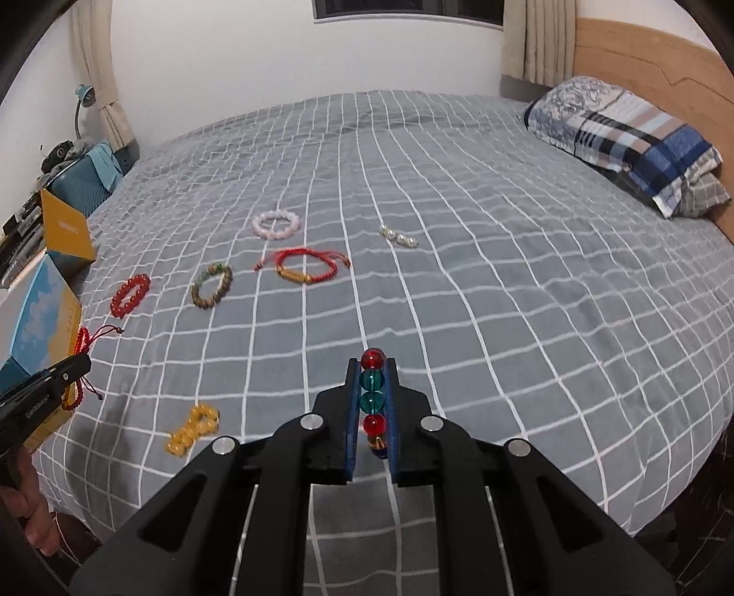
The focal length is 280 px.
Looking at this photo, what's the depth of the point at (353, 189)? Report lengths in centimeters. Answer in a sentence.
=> From the lens, the point at (353, 189) is about 43.2 cm away.
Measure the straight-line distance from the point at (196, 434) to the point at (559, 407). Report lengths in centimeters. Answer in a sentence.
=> Between the point at (196, 434) and the point at (559, 407), the distance is 27.6 cm.
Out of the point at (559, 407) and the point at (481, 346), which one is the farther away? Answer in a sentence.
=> Between the point at (559, 407) and the point at (481, 346), the object deeper in the scene is the point at (481, 346).
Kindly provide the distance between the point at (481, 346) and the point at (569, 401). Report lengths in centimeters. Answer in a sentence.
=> The distance separating the point at (481, 346) and the point at (569, 401) is roughly 8.8 cm.
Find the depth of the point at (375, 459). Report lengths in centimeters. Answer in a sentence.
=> Seen from the camera, the point at (375, 459) lies at a depth of 15.6 cm.
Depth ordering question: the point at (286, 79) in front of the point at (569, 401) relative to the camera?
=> nope
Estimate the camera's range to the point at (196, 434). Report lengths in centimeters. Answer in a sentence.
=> Seen from the camera, the point at (196, 434) lies at a depth of 16.9 cm.
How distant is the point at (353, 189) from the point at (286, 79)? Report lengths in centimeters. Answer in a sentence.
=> Measured in 3D, the distance from the point at (286, 79) to the point at (353, 189) is 88.4 cm.
